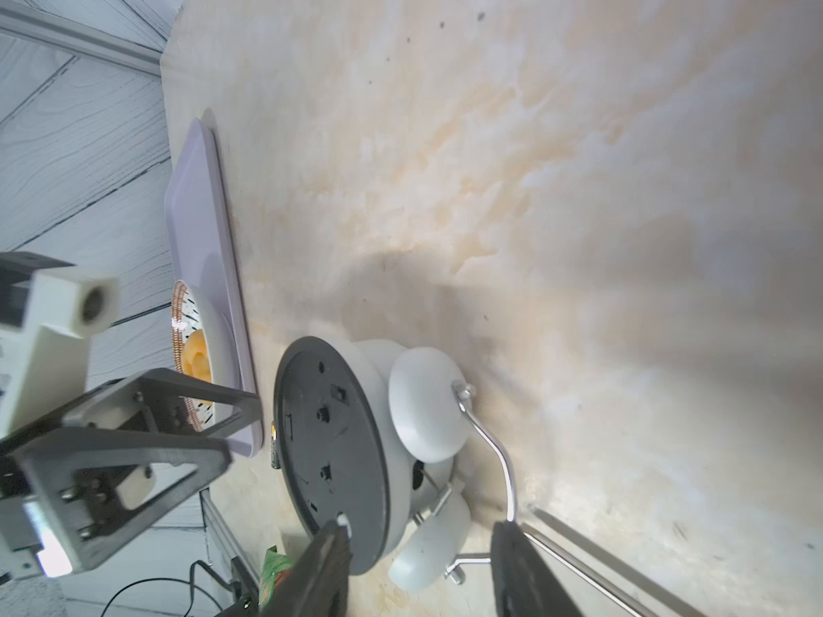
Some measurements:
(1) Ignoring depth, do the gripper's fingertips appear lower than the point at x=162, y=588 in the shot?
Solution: no
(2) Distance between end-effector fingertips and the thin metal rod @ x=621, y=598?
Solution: 9.5 centimeters
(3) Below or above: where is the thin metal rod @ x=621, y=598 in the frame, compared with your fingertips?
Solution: below
